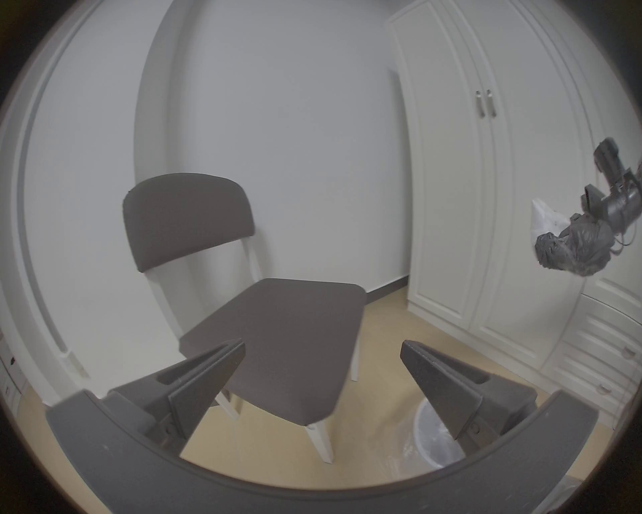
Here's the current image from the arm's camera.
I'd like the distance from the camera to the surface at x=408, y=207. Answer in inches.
About 43 inches.
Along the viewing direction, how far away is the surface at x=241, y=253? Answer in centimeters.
About 69 centimeters.
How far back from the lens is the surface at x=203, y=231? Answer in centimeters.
About 39 centimeters.
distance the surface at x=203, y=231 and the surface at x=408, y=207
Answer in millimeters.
About 1165 millimeters.
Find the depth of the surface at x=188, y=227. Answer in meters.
About 0.35 meters.
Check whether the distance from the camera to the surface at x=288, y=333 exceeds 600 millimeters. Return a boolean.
False
